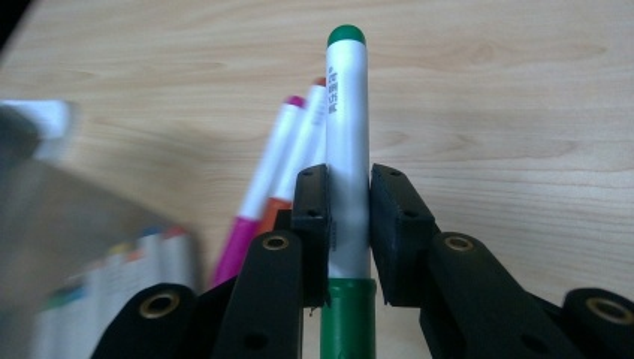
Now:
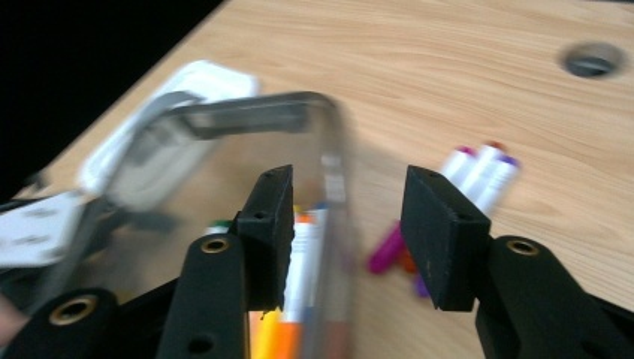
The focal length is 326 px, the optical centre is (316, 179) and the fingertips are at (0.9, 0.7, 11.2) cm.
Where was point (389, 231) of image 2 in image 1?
[231, 231]
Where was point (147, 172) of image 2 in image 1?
out of view
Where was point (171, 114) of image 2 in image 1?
out of view
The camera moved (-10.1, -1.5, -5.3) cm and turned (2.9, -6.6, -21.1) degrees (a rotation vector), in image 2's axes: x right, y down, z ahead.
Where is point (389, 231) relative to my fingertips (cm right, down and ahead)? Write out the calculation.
Match in image 1: (231, 231)
Lens distortion: small
Corrected for the turn = (231, 231) rotated by (-2.9, 6.6, 21.1) degrees = (253, 219)
Parallax in x = 253 - 389 = -136 px
Pixels from centre = 253 - 316 = -63 px
Depth = (focal length · move right - pixels from centre · move ahead) / parallax = (326 · (-10.1) - (-63) · (-5.3)) / (-136) = (-3292.6 - 333.9) / (-136) = -3626.5 / (-136) = 26.7 cm
Right of the camera = (x - centre x) · depth / focal length = (389 - 316) · 26.7 / 326 = 6.0 cm
Down from the camera = (y - centre y) · depth / focal length = (231 - 179) · 26.7 / 326 = 4.3 cm
From the fingertips = (right, down, depth) - fingertips = (6.0, 4.3, 26.7) - (0.9, 0.7, 11.2) = (5.1, 3.6, 15.5) cm
Would closing now pinch that exact spot? no
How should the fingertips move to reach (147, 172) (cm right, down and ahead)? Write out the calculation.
Match in image 1: out of view, so can't triangulate
Depth ≈ 24.3 cm
Right of the camera = (x - centre x) · depth / focal length = (147 - 316) · 24.3 / 326 = -12.6 cm
Down from the camera = (y - centre y) · depth / focal length = (172 - 179) · 24.3 / 326 = -0.5 cm
From the fingertips = (right, down, depth) - fingertips = (-12.6, -0.5, 24.3) - (0.9, 0.7, 11.2) = (-13.5, -1.2, 13.1) cm
Would closing now pinch that exact spot? no
